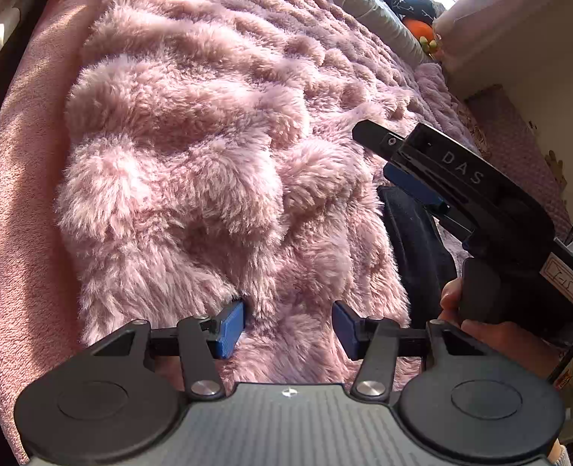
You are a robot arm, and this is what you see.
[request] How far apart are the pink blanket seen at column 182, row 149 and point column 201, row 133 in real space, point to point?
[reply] roughly 1.5 cm
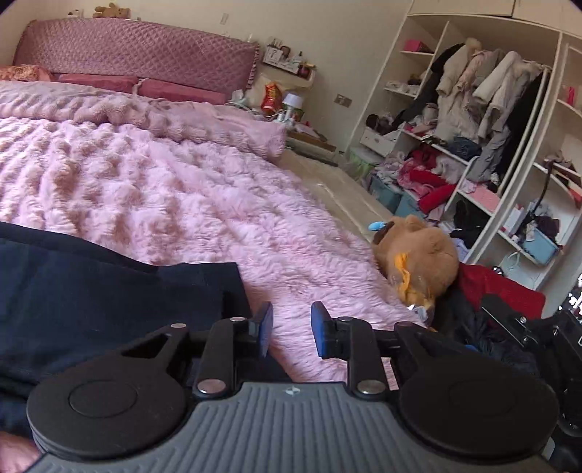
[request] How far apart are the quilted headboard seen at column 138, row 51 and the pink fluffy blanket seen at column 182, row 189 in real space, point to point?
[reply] roughly 163.8 cm
